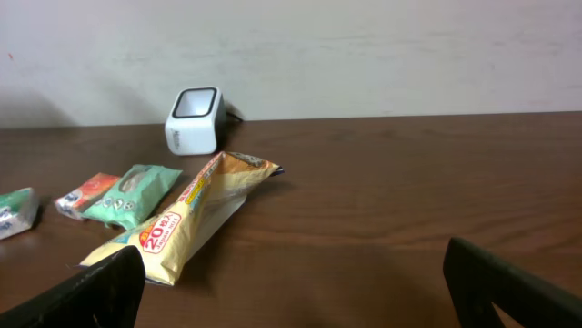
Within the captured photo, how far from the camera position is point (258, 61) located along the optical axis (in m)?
0.572

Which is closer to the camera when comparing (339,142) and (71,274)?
(71,274)

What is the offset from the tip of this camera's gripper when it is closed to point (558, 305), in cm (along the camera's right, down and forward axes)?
(5.3, -0.7, -3.8)

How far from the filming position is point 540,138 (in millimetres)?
469

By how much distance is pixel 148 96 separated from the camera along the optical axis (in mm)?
637

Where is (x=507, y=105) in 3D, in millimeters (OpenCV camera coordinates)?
(422, -110, 561)

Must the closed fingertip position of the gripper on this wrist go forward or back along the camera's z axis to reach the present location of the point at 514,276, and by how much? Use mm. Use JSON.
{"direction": "back", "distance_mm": 26}

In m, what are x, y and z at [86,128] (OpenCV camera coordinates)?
(-0.475, -0.081, 0.690)

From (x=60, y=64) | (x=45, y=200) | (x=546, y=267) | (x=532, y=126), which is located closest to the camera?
(x=546, y=267)

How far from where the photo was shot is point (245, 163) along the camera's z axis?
13.38 inches

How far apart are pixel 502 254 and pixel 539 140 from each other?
0.284 meters

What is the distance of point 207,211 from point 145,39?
402 millimetres

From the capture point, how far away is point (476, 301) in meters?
0.082

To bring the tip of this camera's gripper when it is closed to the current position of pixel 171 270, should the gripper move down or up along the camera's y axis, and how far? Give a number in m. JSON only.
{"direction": "down", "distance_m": 0.051}

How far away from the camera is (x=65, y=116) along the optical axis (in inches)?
27.08

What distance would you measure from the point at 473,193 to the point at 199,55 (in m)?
0.522

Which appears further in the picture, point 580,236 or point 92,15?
point 92,15

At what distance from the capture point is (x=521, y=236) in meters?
0.303

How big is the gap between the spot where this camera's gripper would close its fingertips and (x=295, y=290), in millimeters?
200

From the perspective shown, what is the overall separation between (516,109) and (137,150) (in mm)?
731

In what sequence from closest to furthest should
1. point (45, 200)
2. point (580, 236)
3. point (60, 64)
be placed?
point (580, 236) → point (45, 200) → point (60, 64)

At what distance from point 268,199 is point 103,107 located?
1.664 feet

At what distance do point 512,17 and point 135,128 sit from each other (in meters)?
0.754

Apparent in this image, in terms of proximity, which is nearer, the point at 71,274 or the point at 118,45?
the point at 71,274

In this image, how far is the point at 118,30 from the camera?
1.876 feet

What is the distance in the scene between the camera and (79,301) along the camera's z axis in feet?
0.214

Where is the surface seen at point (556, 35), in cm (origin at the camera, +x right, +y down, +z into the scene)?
(45.4, -21.4, 49.6)
